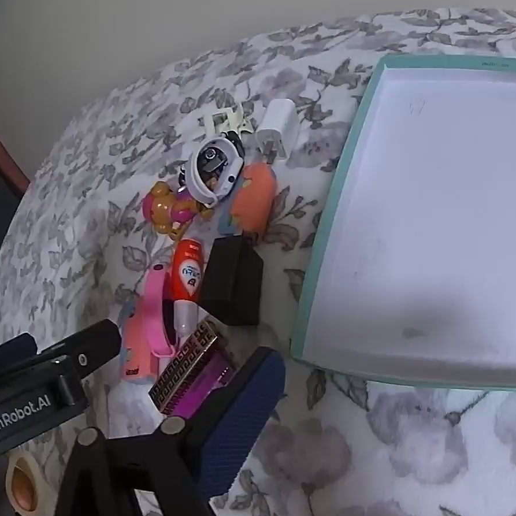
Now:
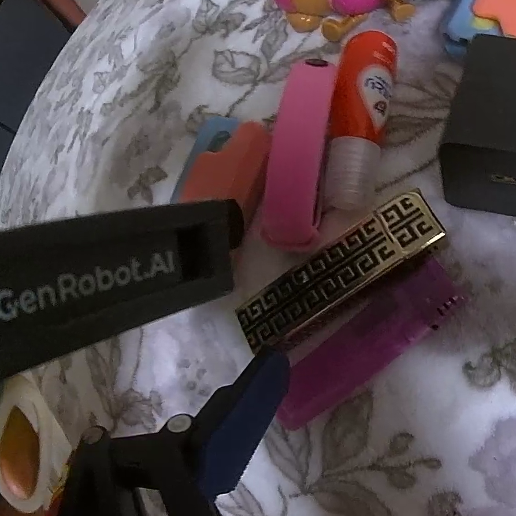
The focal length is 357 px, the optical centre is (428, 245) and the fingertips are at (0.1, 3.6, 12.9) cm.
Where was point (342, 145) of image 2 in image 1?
[177, 304]
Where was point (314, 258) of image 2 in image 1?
[173, 360]
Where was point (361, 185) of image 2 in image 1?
[188, 321]
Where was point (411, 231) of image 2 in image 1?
[205, 339]
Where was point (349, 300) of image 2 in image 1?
[190, 376]
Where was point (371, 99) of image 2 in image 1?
[186, 279]
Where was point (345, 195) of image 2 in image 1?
[181, 327]
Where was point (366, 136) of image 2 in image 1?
[186, 298]
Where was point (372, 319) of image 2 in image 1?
[198, 383]
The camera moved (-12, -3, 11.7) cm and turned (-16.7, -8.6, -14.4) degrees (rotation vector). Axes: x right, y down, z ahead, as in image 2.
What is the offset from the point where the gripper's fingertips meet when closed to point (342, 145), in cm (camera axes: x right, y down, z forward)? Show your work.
In image 1: (177, 304)
Lens distortion: too large to triangulate
Depth ≈ 12.1 cm
Right of the camera ≈ -3.1 cm
Down from the camera ≈ -3.6 cm
From the fingertips = (right, down, depth) - fingertips = (-3.1, -3.6, 12.1) - (0.1, 3.6, 12.9) = (-3.2, -7.2, -0.8) cm
If I closed now, would that point be between the fingertips? no
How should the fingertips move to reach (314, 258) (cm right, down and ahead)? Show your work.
In image 1: (173, 360)
Lens distortion: too large to triangulate
Depth ≈ 11.5 cm
Right of the camera = (x - centre x) × depth / focal length = (314 - 428) × 11.5 / 357 = -3.7 cm
Down from the camera = (y - centre y) × depth / focal length = (258 - 245) × 11.5 / 357 = 0.4 cm
From the fingertips = (right, down, depth) - fingertips = (-3.7, 0.4, 11.5) - (0.1, 3.6, 12.9) = (-3.8, -3.2, -1.4) cm
If I closed now, would that point be between the fingertips? no
